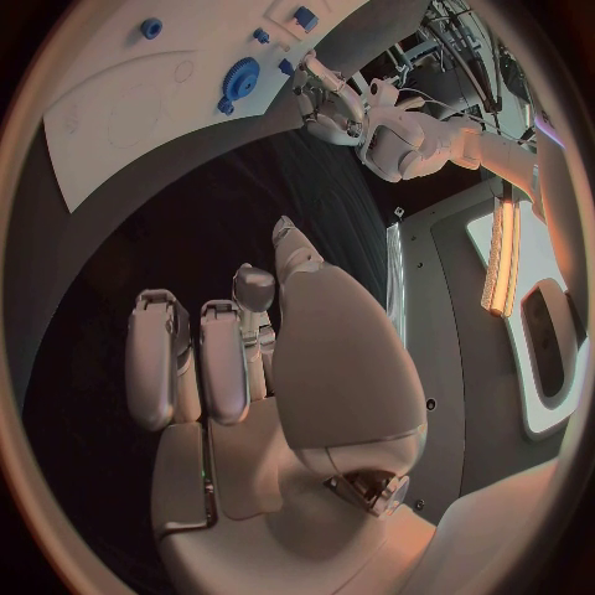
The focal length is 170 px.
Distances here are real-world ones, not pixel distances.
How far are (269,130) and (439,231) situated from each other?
9.251 ft

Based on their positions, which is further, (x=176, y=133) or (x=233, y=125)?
(x=233, y=125)

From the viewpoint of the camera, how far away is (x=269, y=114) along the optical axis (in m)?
0.338

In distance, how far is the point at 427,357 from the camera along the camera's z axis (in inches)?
50.57

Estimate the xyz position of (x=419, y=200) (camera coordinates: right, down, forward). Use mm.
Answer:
(2422, -1486, 2457)

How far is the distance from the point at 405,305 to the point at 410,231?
4.671 feet

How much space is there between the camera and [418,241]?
7.279 ft

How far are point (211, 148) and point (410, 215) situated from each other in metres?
3.700

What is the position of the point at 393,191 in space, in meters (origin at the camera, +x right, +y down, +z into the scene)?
(1.939, -1.633, 2.646)

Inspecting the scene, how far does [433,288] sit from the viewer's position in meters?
1.607

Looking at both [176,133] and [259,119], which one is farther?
[259,119]

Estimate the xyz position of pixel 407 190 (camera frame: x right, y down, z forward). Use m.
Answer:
(2.165, -1.624, 2.494)

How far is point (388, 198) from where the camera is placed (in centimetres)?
277.9

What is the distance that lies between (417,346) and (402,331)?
245 millimetres

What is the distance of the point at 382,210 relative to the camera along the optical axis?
296.5 cm

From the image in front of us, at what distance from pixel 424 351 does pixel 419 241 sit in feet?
5.298

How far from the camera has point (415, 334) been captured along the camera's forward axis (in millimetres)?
1517

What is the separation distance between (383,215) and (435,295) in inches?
79.04

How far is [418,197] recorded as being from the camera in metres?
2.447

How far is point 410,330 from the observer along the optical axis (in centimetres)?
159.4
